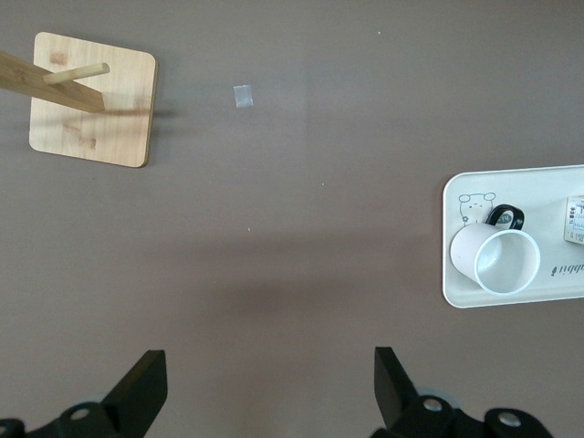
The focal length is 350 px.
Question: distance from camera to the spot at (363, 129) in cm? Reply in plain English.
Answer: Somewhere near 52.5 cm.

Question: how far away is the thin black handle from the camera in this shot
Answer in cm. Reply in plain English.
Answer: I'd say 55.4 cm.

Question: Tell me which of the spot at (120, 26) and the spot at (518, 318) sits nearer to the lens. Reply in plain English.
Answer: The spot at (120, 26) is in front.

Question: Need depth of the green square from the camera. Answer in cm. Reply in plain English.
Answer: I can't see the green square here.

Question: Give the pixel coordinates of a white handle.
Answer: I don't see any white handle in this image.

